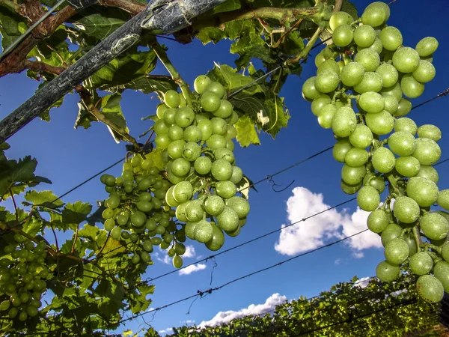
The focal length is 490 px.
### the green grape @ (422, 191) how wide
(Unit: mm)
23

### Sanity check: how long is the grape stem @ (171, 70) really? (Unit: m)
0.076

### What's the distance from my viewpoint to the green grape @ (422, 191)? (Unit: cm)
33.3

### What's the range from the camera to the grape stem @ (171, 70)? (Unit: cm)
47.0

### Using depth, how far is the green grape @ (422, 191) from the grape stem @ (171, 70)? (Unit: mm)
254

